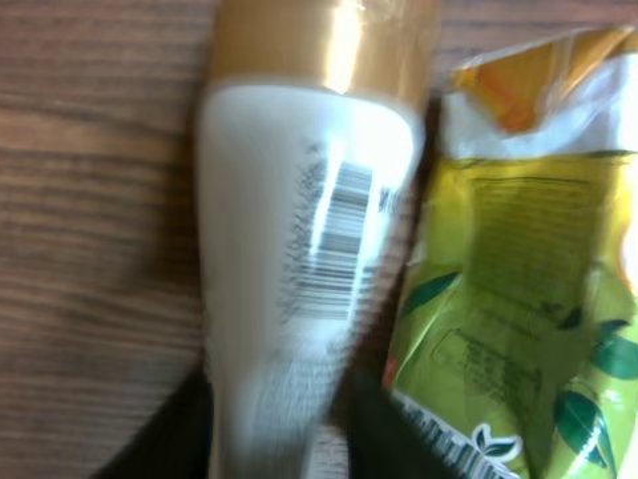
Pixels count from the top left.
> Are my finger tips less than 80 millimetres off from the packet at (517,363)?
Yes
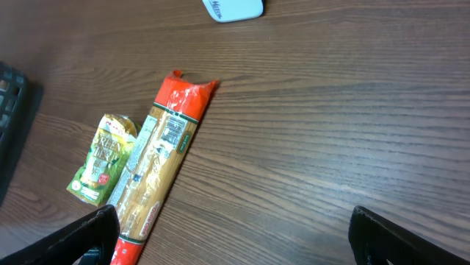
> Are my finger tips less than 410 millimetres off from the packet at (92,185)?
Yes
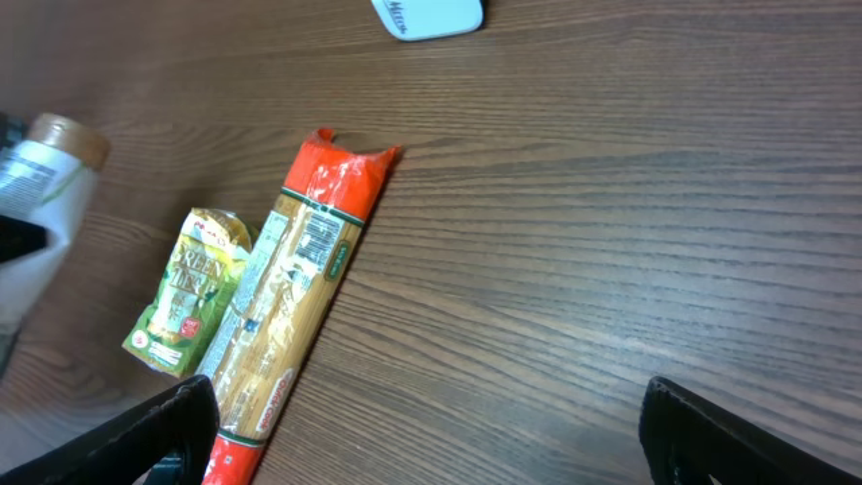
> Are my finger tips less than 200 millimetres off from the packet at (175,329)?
No
